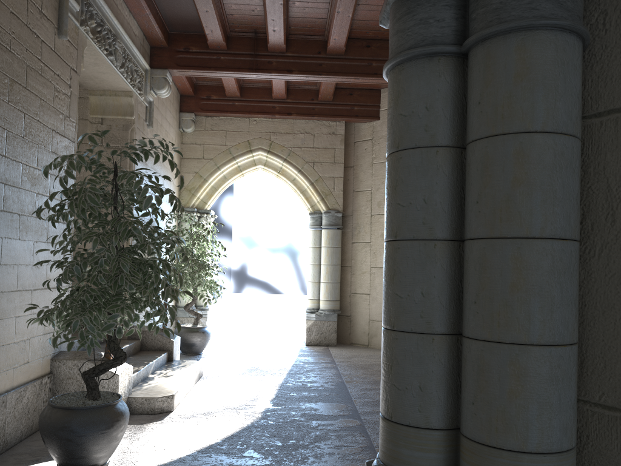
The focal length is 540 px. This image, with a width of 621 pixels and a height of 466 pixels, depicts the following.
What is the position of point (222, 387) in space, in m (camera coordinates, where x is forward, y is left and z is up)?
(4.38, 0.71, -1.05)

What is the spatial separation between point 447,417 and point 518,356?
0.85ft

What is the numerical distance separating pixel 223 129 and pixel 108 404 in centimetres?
505

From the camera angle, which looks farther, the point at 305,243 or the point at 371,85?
the point at 305,243

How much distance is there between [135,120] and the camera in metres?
4.93

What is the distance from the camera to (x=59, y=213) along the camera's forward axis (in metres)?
2.76

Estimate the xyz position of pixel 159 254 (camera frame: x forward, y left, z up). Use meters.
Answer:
(3.00, 0.85, 0.02)

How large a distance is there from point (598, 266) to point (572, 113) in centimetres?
36

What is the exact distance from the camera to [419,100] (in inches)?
53.2

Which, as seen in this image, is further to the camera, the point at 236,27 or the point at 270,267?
the point at 270,267

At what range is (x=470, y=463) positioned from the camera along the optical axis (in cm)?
124

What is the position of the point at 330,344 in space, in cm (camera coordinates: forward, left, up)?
(695, -25, -112)

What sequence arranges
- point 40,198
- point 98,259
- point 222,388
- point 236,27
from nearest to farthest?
point 98,259, point 40,198, point 222,388, point 236,27

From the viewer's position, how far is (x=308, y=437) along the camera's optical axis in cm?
312

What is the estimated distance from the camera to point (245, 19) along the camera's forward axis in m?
5.10

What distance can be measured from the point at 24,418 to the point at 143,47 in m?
3.61

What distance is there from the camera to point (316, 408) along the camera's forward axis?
3.81 metres

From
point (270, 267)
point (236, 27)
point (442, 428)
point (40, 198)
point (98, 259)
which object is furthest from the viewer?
point (270, 267)

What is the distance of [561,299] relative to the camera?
117 centimetres

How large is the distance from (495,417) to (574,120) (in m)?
0.68

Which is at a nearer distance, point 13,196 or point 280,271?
point 13,196

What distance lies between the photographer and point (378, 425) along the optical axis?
11.2 feet

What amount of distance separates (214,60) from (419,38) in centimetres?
445
